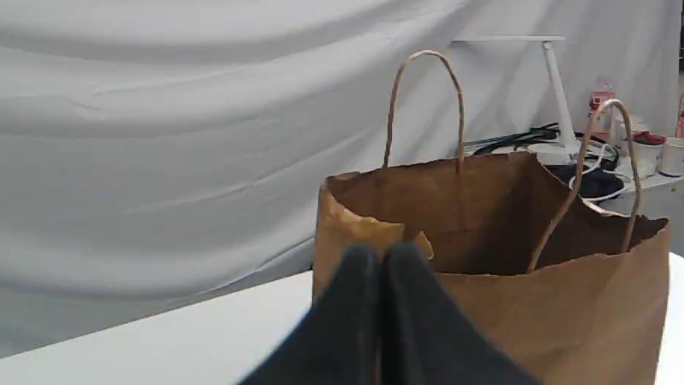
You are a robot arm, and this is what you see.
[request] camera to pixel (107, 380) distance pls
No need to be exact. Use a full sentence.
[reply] The range from the camera to pixel (107, 380) is 737 mm.
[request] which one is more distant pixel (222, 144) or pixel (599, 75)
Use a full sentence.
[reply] Checking pixel (222, 144) against pixel (599, 75), the farther from the camera turns out to be pixel (599, 75).
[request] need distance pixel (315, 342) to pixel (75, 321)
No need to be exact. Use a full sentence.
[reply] Measured in 3D, the distance from pixel (315, 342) to pixel (75, 321) is 1425 mm.
